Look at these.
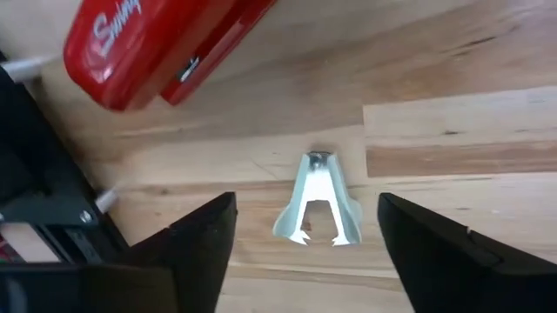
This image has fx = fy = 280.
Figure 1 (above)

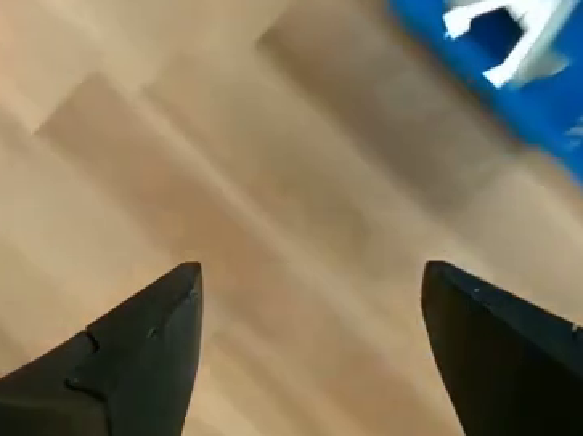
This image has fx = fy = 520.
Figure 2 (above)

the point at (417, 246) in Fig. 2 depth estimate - 23.2cm.
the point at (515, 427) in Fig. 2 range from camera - 7.7cm.
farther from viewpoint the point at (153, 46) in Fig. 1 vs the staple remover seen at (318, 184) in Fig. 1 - The staple remover seen at (318, 184) in Fig. 1.
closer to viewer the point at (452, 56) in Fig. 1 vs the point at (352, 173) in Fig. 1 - The point at (452, 56) in Fig. 1.
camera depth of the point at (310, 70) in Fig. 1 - 14.0cm.
